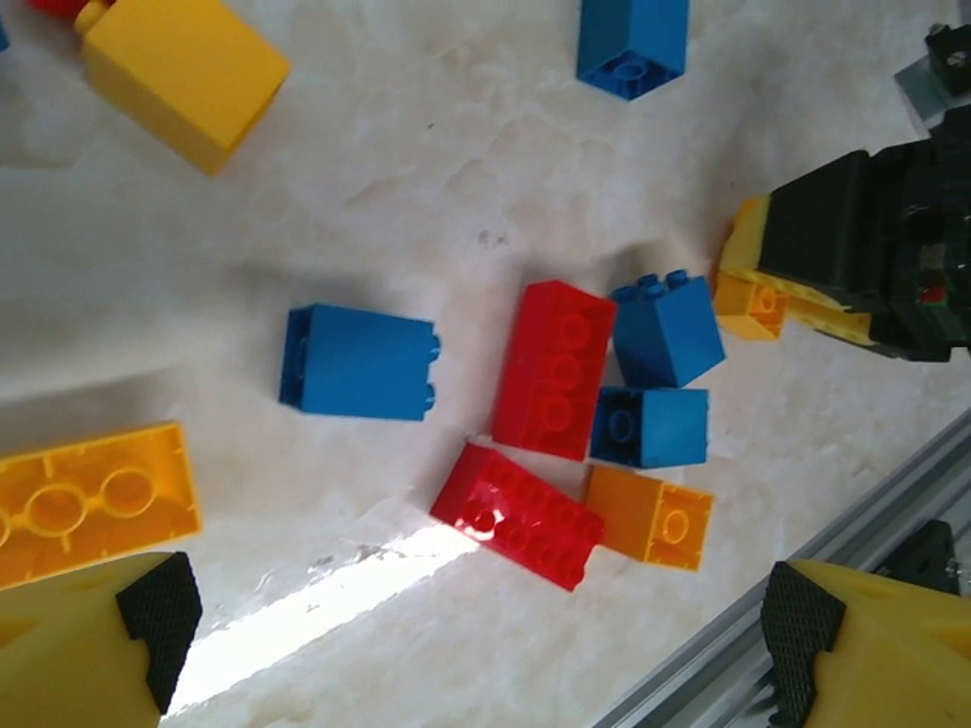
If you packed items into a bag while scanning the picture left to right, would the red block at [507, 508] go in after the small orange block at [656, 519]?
no
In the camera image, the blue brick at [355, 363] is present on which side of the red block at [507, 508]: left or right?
left
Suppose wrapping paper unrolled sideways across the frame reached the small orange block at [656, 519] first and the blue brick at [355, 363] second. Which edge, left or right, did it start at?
right
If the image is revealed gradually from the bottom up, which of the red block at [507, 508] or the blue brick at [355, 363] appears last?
the blue brick
